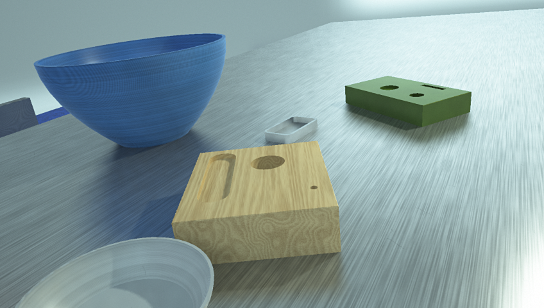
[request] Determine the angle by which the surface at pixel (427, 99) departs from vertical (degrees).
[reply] ~90 deg
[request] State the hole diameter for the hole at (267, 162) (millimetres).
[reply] ~30 mm
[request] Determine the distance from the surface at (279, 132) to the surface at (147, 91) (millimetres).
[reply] ~168 mm
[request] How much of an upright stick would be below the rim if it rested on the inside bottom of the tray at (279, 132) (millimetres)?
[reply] ~8 mm
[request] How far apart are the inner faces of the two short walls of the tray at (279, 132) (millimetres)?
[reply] ~63 mm
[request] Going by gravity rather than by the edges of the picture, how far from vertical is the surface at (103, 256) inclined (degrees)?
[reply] ~25 deg
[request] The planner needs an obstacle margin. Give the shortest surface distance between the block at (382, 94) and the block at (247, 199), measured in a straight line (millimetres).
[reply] ~170 mm
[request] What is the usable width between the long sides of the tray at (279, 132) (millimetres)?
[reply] ~35 mm
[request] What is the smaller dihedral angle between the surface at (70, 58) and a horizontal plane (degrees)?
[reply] ~84 deg
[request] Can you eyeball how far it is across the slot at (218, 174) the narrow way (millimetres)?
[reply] ~25 mm
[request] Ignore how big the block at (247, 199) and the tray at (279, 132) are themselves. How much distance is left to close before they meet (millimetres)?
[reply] ~95 mm
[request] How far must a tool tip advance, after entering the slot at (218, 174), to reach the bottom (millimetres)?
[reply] ~5 mm
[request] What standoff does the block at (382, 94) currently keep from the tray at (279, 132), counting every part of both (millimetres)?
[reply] ~89 mm
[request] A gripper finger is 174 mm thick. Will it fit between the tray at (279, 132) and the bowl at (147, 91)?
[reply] no
